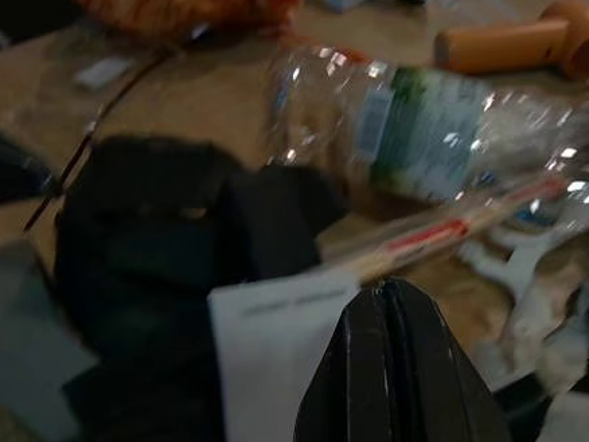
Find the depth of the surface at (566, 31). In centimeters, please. approx. 36.1 centimeters
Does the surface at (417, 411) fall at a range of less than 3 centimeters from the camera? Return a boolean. false
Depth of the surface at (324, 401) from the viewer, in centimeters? approx. 7.5 centimeters
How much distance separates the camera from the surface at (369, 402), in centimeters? approx. 7.1 centimeters
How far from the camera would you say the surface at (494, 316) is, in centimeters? approx. 21.9 centimeters
